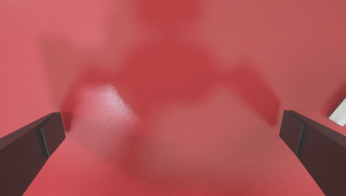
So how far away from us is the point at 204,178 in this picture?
12.4 cm.
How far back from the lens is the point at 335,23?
9.4 cm.
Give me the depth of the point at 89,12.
9.1 cm.
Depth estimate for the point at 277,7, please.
9.1 cm.
